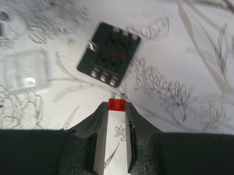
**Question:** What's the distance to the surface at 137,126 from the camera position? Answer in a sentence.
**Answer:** From the lens, the surface at 137,126 is about 8.4 cm away.

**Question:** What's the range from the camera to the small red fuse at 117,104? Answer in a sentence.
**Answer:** The z-distance from the camera to the small red fuse at 117,104 is 14.9 cm.

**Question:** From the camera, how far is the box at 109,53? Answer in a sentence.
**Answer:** The camera is separated from the box at 109,53 by 19.9 cm.

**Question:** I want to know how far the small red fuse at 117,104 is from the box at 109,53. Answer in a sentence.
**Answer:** As the crow flies, the small red fuse at 117,104 to the box at 109,53 is 8.2 cm.

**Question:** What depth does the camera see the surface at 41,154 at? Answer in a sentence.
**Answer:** The distance from the camera to the surface at 41,154 is 3.1 cm.

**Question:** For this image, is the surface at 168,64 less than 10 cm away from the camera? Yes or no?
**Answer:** No

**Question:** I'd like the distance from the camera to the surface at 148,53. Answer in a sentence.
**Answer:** Looking through the camera, the surface at 148,53 is about 21.6 cm away.

